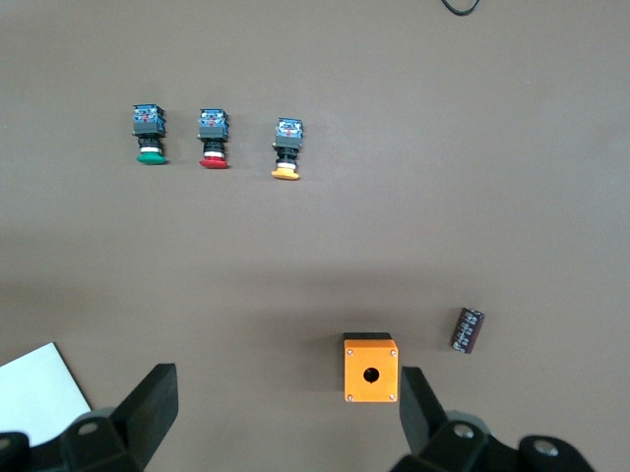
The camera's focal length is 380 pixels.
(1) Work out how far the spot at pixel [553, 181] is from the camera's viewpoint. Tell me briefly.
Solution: The range from the camera to the spot at pixel [553, 181] is 55.1 centimeters.
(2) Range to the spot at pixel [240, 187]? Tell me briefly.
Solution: In this image, the depth of the spot at pixel [240, 187] is roughly 56.1 centimeters.
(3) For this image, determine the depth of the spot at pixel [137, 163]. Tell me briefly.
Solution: From the viewpoint of this photo, the spot at pixel [137, 163] is 56.1 centimeters away.
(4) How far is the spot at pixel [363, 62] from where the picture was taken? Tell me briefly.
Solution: Looking through the camera, the spot at pixel [363, 62] is about 54.0 centimeters away.
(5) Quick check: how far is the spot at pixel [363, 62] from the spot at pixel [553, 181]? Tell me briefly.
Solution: The distance from the spot at pixel [363, 62] to the spot at pixel [553, 181] is 32.5 centimeters.
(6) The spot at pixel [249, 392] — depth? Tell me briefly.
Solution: The estimated depth of the spot at pixel [249, 392] from the camera is 59.3 centimeters.
